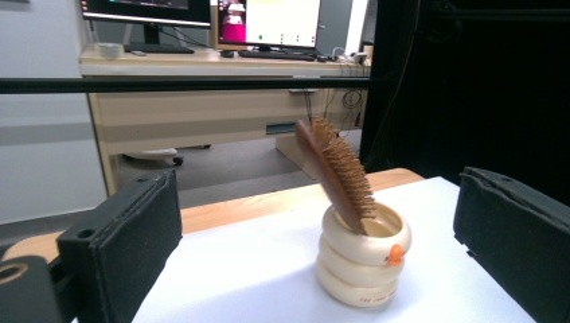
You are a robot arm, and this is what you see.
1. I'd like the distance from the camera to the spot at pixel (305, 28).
It's roughly 5.8 feet from the lens.
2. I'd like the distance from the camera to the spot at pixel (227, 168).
It's roughly 6.4 feet from the lens.
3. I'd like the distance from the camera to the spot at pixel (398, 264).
It's roughly 1.0 feet from the lens.
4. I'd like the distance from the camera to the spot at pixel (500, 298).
It's roughly 1.2 feet from the lens.
